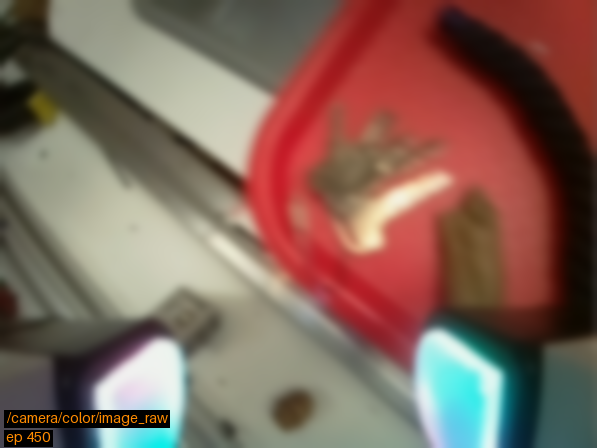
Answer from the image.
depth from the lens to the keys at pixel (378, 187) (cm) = 14.4
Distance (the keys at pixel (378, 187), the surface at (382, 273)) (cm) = 4.0
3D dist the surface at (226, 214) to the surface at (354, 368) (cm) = 9.9
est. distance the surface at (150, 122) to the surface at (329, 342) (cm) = 16.5
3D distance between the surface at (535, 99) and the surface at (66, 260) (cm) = 28.8
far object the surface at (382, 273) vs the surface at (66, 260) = surface at (66, 260)
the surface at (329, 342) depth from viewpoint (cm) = 14.5
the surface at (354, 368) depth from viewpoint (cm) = 14.1
